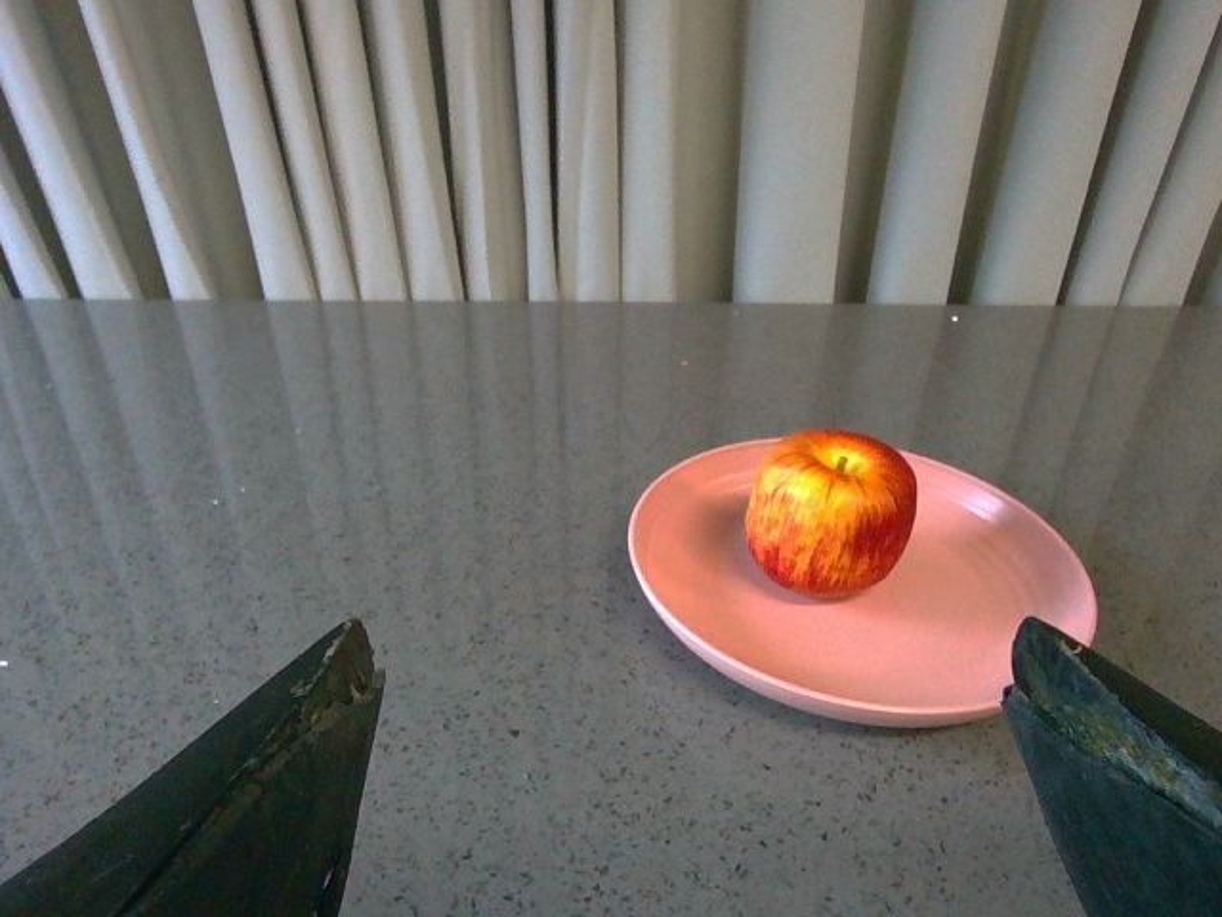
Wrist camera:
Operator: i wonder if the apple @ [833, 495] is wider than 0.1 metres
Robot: No
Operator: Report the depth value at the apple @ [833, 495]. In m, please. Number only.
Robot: 0.302
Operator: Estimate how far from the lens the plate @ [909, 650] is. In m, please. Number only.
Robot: 0.312
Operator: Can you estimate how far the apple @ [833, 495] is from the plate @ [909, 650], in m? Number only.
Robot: 0.073
